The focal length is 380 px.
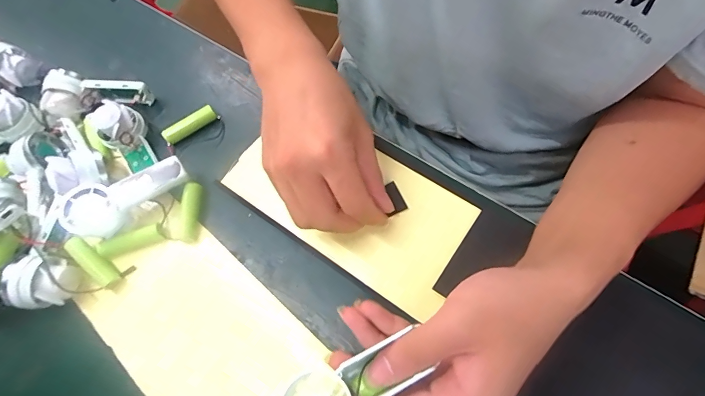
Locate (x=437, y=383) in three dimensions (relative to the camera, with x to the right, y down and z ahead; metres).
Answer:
(0.048, 0.105, 0.209)

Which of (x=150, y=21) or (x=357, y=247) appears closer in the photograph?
(x=357, y=247)

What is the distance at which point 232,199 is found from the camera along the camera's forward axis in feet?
1.085

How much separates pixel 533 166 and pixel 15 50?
1.775 feet

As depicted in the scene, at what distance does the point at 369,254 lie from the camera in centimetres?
30.3

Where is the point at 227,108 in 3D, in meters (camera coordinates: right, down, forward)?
(-0.119, -0.086, 0.369)

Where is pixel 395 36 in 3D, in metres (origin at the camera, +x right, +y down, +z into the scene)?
(0.033, -0.121, 0.282)

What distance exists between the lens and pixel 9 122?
34.6 cm

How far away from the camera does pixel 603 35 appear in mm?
227

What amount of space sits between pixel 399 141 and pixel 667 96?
244mm

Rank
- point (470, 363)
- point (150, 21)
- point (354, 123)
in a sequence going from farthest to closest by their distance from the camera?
point (150, 21), point (354, 123), point (470, 363)

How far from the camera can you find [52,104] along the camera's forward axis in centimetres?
35.1

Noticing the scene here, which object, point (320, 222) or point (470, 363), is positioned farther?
point (320, 222)

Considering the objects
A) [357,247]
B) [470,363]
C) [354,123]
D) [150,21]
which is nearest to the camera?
[470,363]

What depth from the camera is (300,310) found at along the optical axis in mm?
291

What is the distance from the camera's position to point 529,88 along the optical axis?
0.974 feet

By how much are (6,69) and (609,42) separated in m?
0.520

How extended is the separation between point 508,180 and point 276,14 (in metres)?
0.289

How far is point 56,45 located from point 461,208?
46.1cm

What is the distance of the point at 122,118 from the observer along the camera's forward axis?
34.1 centimetres

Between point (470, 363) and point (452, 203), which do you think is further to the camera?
point (452, 203)

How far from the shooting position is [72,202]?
30.4 centimetres

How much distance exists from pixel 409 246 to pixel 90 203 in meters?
0.253
